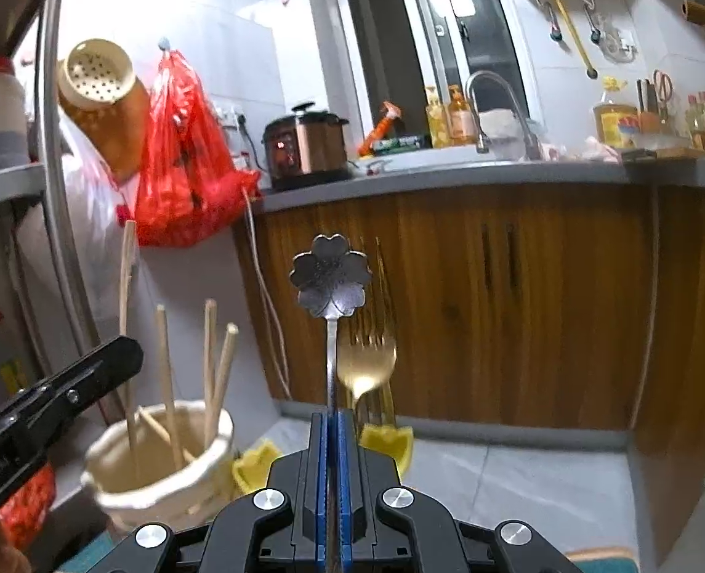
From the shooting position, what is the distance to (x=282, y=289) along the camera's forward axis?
118.7cm

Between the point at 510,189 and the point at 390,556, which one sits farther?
the point at 510,189

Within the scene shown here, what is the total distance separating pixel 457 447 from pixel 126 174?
4.063 ft

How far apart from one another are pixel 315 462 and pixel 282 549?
2.9 centimetres

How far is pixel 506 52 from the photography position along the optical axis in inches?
51.64

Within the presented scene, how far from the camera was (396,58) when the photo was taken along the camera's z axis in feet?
4.929

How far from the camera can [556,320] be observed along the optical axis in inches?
33.63

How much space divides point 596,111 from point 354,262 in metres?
1.380

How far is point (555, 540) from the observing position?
64.9 centimetres

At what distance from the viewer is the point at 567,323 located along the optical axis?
0.844 meters

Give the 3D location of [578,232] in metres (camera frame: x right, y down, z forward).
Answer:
(0.534, -0.142, 0.781)

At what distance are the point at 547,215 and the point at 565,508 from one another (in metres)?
0.729

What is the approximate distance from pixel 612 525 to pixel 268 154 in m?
1.474

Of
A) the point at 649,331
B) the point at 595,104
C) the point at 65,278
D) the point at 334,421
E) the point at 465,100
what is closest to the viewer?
the point at 334,421

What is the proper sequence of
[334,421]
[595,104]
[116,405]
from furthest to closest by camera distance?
[595,104] > [116,405] > [334,421]

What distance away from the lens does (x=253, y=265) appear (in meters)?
1.209

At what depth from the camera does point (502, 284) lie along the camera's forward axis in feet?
2.945

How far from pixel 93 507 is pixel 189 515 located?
455 millimetres

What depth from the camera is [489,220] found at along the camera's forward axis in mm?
871

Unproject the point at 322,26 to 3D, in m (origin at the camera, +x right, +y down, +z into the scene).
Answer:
(-0.116, -1.170, 1.401)

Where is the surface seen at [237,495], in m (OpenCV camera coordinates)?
(-0.051, 0.091, 0.144)

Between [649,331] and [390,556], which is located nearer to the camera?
[390,556]
